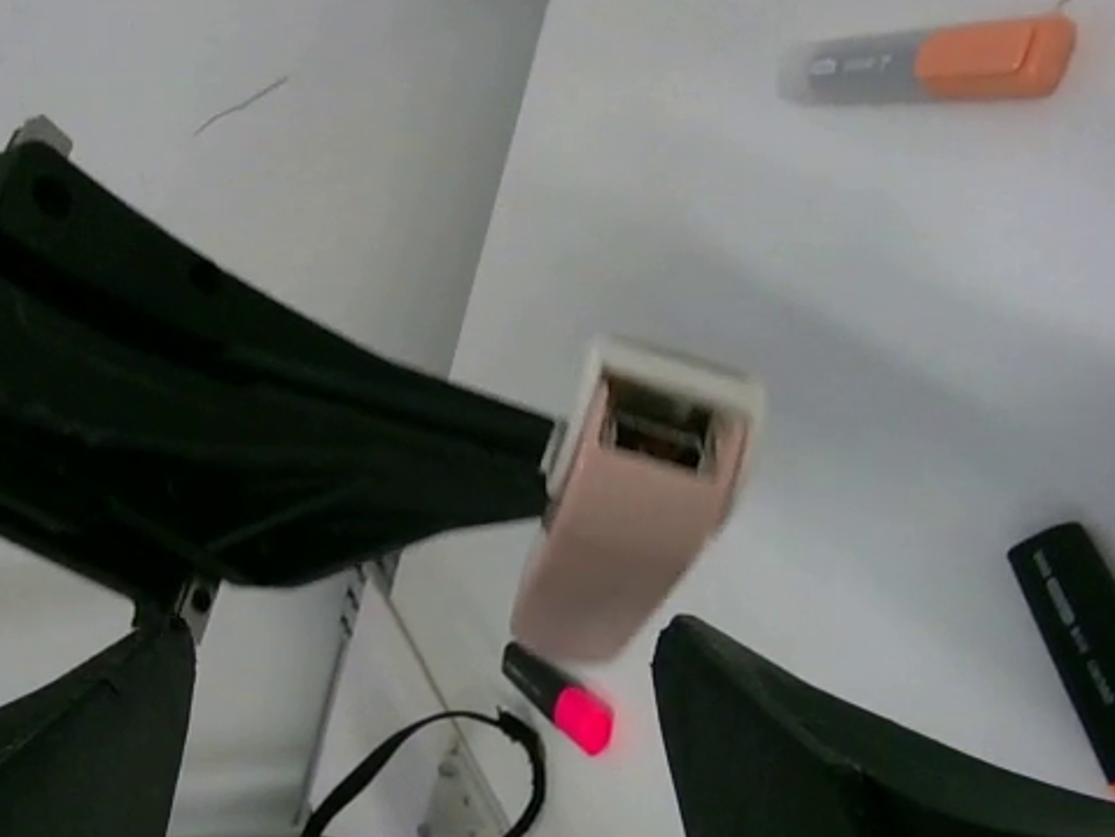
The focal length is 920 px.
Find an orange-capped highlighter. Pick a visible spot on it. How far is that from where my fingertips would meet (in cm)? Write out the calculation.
Where the fingertips would meet: pixel (424, 632), depth ≈ 14.9 cm
Orange-capped highlighter: pixel (1013, 57), depth ≈ 28.4 cm
Ahead = object depth − fingertip depth = 28.4 − 14.9 = 13.5 cm
Right of the fingertips ≈ 18.2 cm
Down from the fingertips ≈ -16.0 cm
Distance = √(ahead² + right² + down²) = √(13.5² + 18.2² + (-16.0)²) = 27.7 cm
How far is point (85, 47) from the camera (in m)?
0.579
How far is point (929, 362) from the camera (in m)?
0.323
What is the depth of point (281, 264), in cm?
69.4
